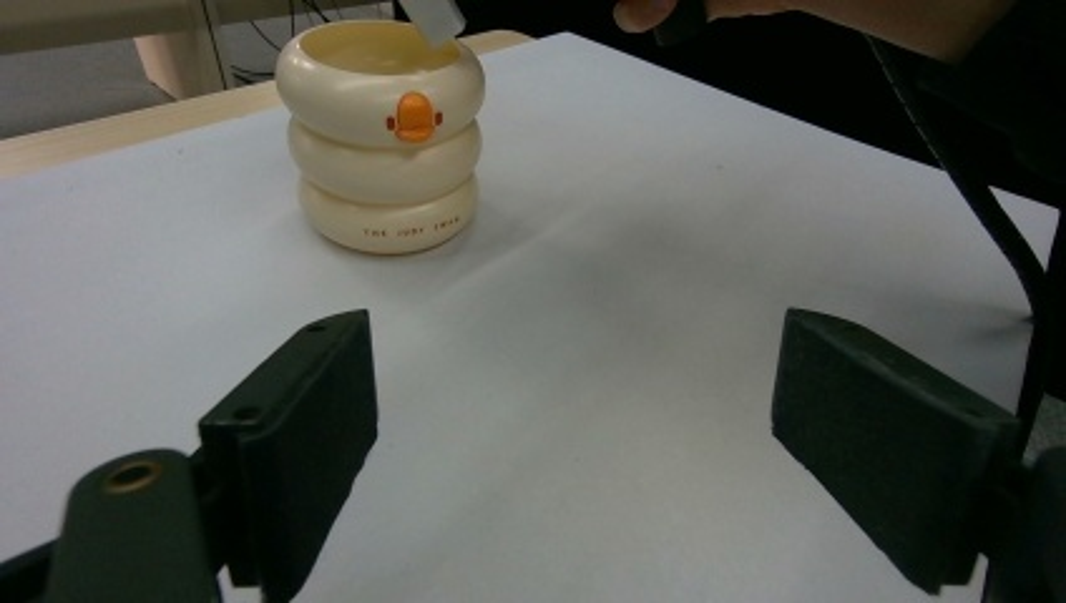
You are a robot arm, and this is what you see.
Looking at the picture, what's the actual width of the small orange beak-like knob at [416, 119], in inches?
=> 0.8
